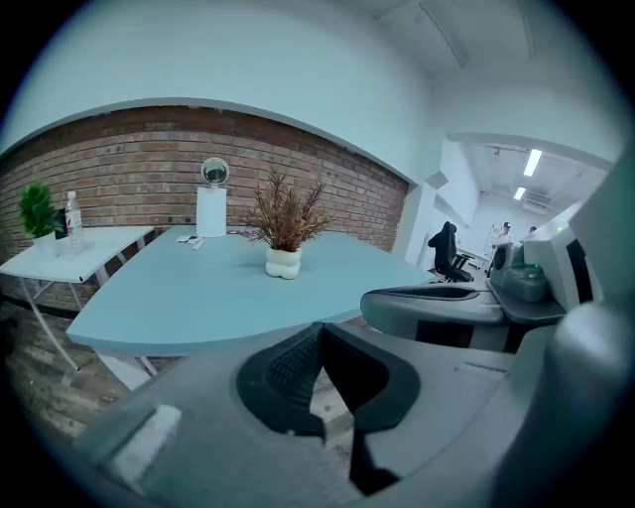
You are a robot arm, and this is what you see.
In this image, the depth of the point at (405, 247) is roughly one thousand six hundred three millimetres.
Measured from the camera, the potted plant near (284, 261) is three hundred sixty-seven millimetres away.
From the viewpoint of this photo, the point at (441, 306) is seventy-one millimetres away.
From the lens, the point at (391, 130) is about nine hundred seventy-six millimetres away.
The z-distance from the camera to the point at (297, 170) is eight hundred eighty-one millimetres.
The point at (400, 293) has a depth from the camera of one hundred eight millimetres.
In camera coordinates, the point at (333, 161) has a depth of nine hundred seventy-seven millimetres.
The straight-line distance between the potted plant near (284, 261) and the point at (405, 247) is one thousand six hundred fifty-four millimetres.
